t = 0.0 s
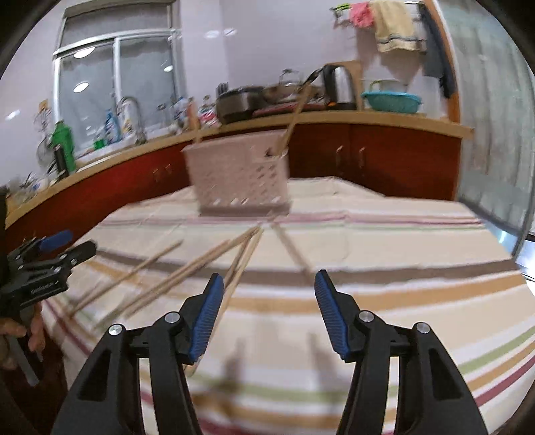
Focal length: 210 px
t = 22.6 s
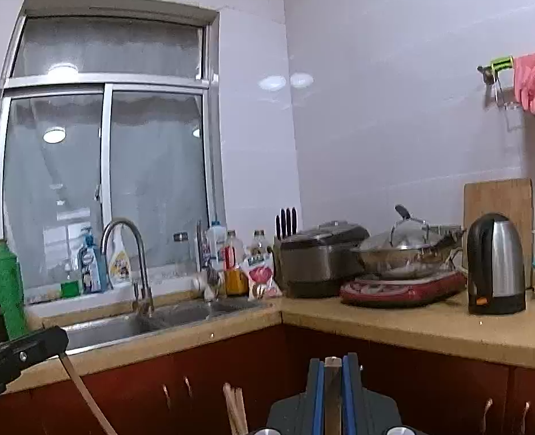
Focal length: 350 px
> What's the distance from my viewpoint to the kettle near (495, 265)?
65.4 cm
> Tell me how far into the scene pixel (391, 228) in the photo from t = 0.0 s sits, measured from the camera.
28.9 cm
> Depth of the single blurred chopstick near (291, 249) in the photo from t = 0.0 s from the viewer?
28.2 cm
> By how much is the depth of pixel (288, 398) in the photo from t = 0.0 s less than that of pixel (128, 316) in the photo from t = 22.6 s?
114.7 cm
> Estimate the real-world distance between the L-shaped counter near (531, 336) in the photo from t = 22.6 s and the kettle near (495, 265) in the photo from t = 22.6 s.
20.9 cm
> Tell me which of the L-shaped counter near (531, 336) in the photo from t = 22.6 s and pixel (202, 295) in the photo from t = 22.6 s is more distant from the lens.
Pixel (202, 295) in the photo from t = 22.6 s
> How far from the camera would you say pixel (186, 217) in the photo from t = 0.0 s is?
42.4 cm
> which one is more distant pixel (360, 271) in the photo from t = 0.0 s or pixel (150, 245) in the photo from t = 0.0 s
Pixel (150, 245) in the photo from t = 0.0 s
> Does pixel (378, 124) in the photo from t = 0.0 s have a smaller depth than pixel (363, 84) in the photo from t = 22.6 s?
Yes
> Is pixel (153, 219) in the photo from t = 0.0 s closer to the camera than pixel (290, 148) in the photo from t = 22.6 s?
Yes
